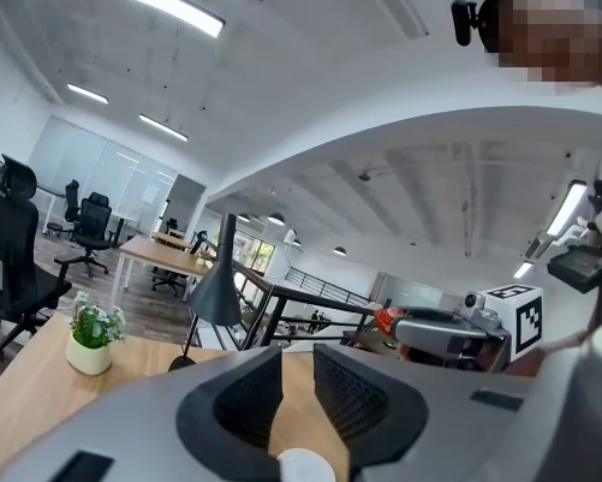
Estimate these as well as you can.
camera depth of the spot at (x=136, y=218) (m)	3.6
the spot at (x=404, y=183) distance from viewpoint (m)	3.2
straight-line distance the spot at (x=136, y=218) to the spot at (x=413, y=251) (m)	8.0
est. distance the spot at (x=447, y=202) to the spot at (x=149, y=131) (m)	7.0
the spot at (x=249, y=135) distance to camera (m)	3.7
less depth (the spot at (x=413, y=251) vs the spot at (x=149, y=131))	spot at (x=149, y=131)
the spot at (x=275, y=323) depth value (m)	1.3
